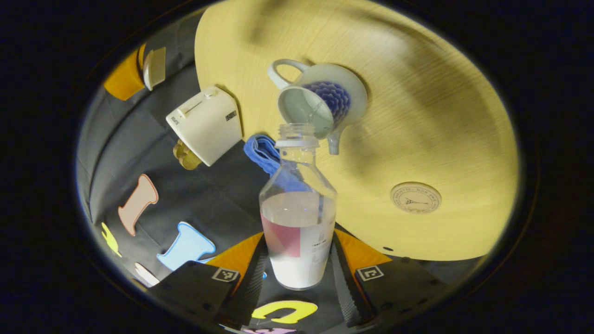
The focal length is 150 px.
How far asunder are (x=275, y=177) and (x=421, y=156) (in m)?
0.192

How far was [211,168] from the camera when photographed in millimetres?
431

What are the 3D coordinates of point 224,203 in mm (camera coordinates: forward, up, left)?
(422, -121, 233)

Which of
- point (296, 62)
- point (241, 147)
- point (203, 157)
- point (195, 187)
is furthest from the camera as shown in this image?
point (241, 147)

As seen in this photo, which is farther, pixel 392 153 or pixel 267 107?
pixel 267 107

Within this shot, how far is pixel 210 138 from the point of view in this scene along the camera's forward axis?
30.5 cm

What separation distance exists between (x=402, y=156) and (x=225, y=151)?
44.5 cm

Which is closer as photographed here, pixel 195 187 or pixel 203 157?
pixel 203 157

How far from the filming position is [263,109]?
28.8cm

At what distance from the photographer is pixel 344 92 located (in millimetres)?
114

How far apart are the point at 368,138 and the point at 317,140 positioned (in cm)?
13.1

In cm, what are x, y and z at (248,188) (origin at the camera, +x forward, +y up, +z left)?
(46.2, -6.7, 16.0)

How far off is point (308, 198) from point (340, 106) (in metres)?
0.091

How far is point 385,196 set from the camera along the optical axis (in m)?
0.272

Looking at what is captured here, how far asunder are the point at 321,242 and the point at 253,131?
0.387 meters

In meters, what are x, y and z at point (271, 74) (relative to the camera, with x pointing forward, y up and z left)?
(0.118, 0.109, 0.026)

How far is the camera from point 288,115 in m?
0.149

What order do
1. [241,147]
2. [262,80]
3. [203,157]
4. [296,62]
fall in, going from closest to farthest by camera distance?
[296,62] < [262,80] < [203,157] < [241,147]

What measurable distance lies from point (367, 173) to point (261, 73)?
281 mm

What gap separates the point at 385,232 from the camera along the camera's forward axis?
41.3cm

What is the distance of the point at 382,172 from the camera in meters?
0.228

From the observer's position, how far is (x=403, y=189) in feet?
0.685

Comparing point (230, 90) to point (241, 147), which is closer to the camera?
point (230, 90)
